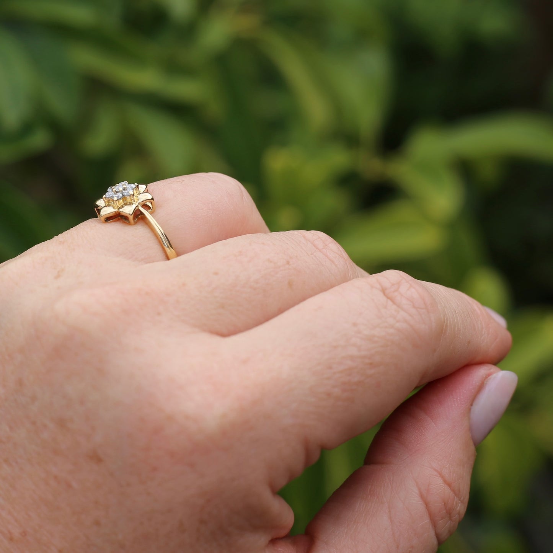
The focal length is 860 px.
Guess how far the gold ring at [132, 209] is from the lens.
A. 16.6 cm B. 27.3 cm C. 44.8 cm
A. 16.6 cm
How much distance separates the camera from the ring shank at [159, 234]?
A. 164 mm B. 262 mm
A. 164 mm
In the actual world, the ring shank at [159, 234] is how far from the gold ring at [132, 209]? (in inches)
0.3 in
